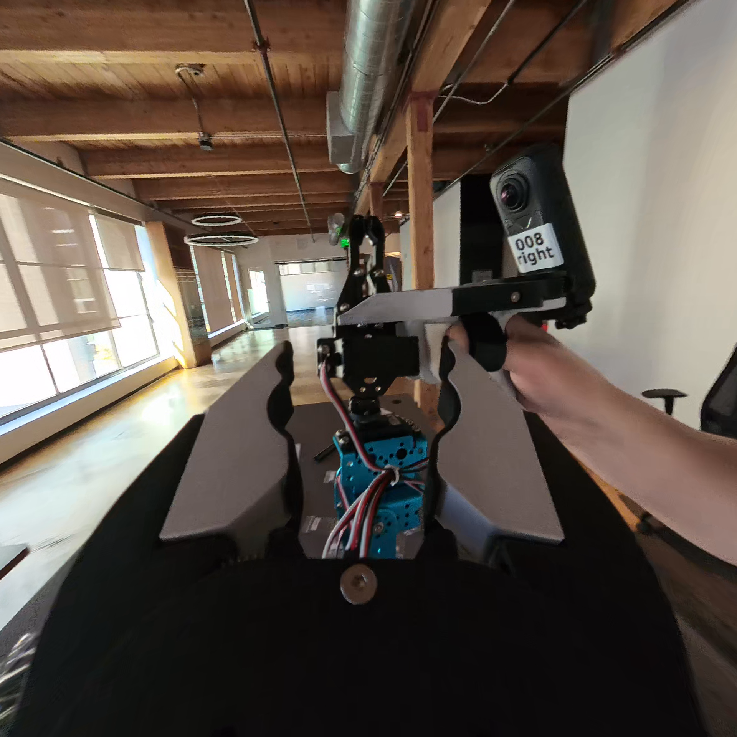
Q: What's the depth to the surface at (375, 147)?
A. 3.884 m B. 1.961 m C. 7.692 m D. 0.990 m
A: A
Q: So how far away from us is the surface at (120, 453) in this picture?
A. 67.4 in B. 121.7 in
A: B
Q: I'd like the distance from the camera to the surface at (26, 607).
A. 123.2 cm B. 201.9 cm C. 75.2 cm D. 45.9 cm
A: D
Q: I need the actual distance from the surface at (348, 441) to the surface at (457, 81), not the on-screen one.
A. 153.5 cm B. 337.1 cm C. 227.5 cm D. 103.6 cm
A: B
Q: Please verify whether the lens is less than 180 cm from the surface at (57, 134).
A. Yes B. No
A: B
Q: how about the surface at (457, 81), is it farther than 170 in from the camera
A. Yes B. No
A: B
